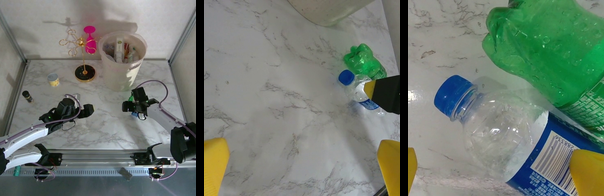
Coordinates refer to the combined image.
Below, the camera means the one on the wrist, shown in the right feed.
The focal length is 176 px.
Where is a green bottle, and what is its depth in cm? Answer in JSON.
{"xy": [559, 57], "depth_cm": 9.2}
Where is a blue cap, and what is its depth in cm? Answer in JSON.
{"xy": [453, 97], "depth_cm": 12.2}
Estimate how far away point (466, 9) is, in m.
0.156
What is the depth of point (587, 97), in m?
0.090
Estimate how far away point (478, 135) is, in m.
0.112
